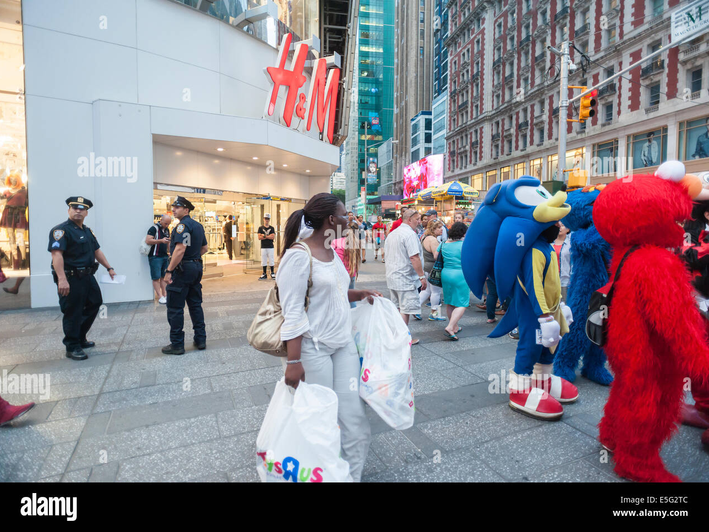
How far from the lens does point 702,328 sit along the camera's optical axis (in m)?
2.33

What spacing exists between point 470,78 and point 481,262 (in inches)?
2016

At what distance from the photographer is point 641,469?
246 cm

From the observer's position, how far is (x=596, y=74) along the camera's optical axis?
98.8 feet

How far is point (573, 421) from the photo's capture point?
333 cm

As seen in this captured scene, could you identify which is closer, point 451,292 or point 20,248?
point 451,292

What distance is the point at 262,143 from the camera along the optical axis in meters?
10.0

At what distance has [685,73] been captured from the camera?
2241 cm

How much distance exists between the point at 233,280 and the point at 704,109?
83.3 feet

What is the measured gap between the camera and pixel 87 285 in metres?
5.06

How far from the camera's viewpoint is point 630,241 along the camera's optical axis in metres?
2.54

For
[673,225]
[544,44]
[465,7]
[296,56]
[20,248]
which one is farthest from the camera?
[465,7]

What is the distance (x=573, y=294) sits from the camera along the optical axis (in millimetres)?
4186

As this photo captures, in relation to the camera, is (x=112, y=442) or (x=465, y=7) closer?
(x=112, y=442)

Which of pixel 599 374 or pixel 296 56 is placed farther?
pixel 296 56

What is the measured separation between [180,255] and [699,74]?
28637mm

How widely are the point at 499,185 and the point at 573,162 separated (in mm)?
32827

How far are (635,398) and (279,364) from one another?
3535 mm

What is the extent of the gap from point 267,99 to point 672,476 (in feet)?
36.9

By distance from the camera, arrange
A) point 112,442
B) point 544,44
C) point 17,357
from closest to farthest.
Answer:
1. point 112,442
2. point 17,357
3. point 544,44

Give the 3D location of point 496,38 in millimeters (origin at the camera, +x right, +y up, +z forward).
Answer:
(14961, 24035, 42545)

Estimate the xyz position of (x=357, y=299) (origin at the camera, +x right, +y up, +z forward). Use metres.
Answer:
(0.02, -0.22, 2.65)

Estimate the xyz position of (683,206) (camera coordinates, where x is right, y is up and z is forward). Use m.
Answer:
(1.97, 0.36, 2.42)
